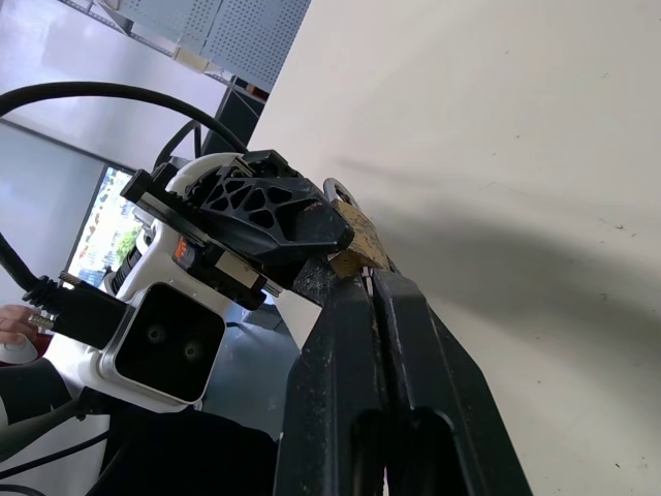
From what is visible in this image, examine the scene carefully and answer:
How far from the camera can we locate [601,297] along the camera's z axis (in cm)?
14.8

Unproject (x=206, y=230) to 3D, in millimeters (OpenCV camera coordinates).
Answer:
(-44, -7, 151)

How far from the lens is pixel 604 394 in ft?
0.448

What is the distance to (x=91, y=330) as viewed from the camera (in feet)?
0.512

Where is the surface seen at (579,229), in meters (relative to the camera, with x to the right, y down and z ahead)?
(0.102, -0.008, 0.162)

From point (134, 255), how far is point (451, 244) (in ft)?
0.520

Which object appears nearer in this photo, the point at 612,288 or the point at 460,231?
the point at 612,288

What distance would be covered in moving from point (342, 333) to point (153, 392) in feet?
0.400

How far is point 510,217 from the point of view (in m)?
0.193

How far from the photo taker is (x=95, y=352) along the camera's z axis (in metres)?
0.163

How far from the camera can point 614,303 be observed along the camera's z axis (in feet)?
0.471

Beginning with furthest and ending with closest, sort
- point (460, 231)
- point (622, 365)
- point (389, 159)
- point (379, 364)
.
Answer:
1. point (389, 159)
2. point (460, 231)
3. point (622, 365)
4. point (379, 364)

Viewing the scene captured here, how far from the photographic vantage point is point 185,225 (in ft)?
0.493

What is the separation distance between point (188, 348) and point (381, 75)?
29.5 centimetres

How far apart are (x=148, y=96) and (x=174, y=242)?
6.9cm

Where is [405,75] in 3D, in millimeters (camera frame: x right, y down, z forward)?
(64, -139, 327)

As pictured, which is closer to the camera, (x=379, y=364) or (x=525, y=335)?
(x=379, y=364)

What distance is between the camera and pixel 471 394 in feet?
0.202

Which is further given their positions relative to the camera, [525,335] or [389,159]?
[389,159]

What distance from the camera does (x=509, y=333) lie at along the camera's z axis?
0.570 feet

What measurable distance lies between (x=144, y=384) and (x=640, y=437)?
6.70 inches

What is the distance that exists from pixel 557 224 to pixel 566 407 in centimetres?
7.3

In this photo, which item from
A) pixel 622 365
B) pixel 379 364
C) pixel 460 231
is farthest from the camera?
pixel 460 231
